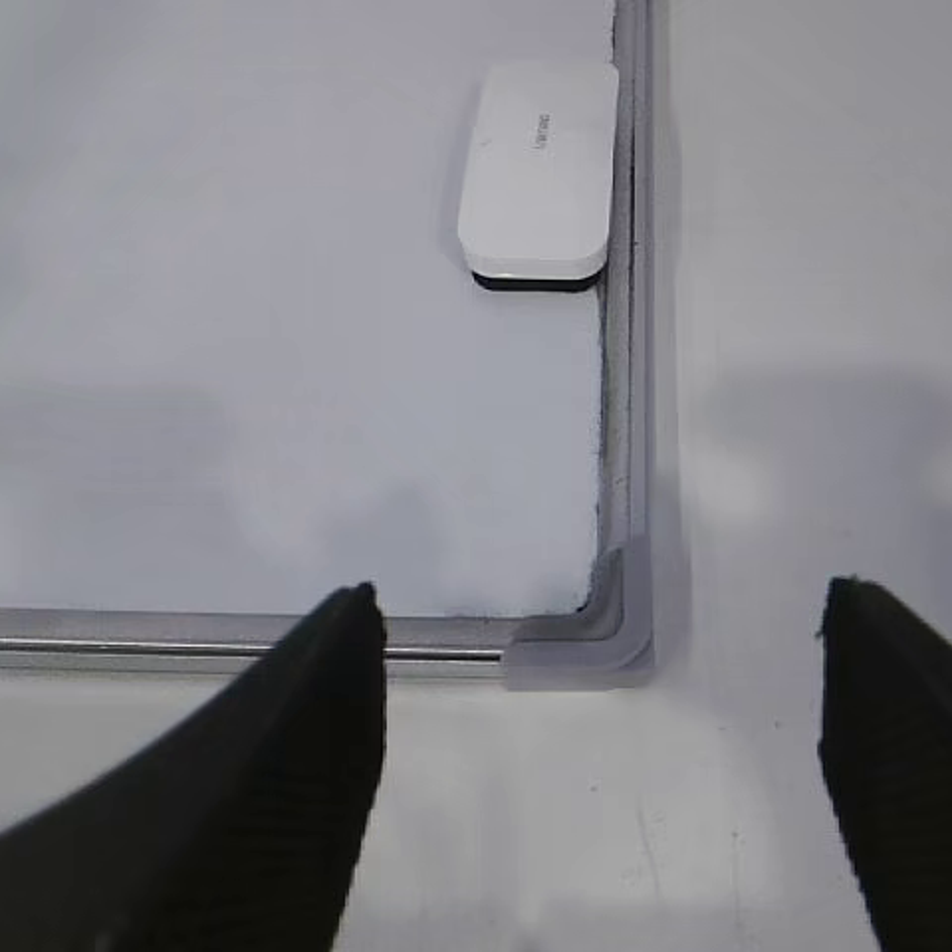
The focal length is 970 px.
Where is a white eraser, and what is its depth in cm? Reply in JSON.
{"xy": [534, 223], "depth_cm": 39.1}
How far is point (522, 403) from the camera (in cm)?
37.0
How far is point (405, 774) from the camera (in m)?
0.29
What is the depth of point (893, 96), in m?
0.49
